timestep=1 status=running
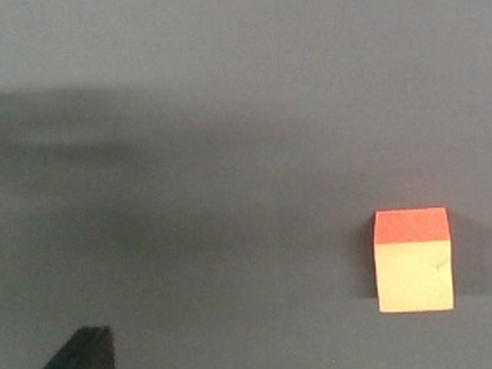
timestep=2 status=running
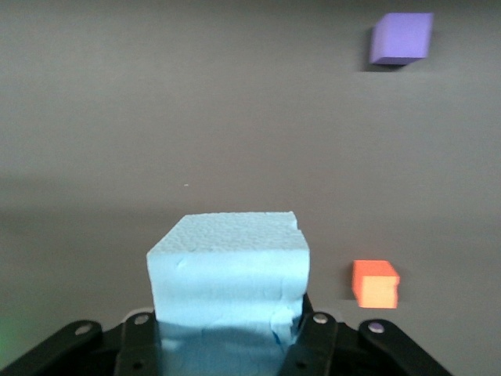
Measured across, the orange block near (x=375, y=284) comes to 8.5 cm.
